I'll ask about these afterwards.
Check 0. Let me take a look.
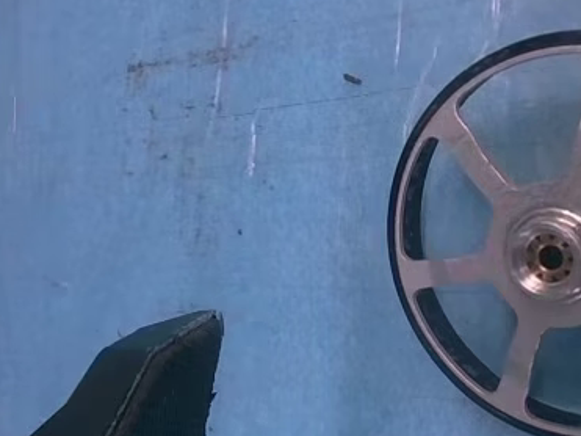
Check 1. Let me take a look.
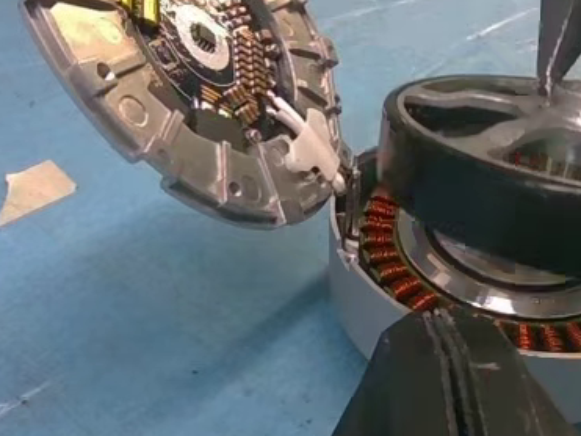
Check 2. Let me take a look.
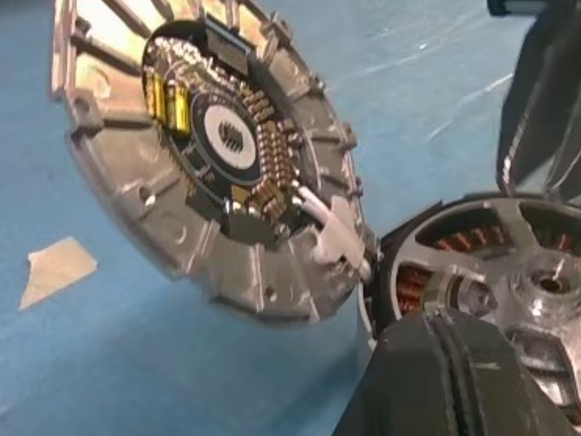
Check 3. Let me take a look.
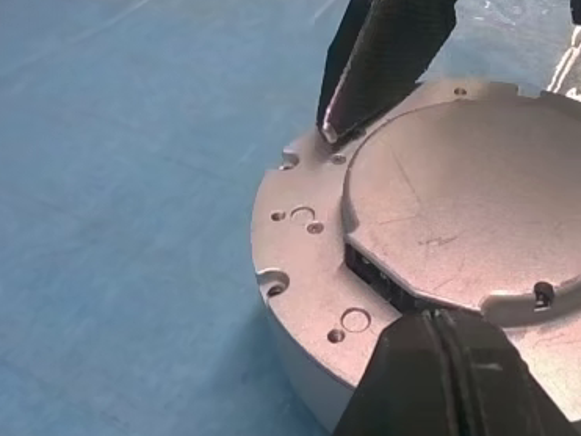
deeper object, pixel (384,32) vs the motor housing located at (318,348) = pixel (384,32)
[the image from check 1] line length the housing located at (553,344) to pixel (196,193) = 3.1 inches
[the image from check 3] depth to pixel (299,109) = 8.5 inches
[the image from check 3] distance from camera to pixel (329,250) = 4.7 inches
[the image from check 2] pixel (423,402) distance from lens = 2.7 inches
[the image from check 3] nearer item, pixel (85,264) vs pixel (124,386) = pixel (124,386)
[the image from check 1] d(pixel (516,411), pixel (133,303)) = 5.2 inches
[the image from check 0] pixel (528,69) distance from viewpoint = 6.0 inches
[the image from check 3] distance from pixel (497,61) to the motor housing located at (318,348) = 6.5 inches
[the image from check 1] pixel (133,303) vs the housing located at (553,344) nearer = the housing located at (553,344)
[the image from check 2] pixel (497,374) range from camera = 2.8 inches
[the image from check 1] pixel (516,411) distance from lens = 2.6 inches
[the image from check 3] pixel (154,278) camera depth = 6.6 inches
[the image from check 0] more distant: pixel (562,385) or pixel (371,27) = pixel (371,27)
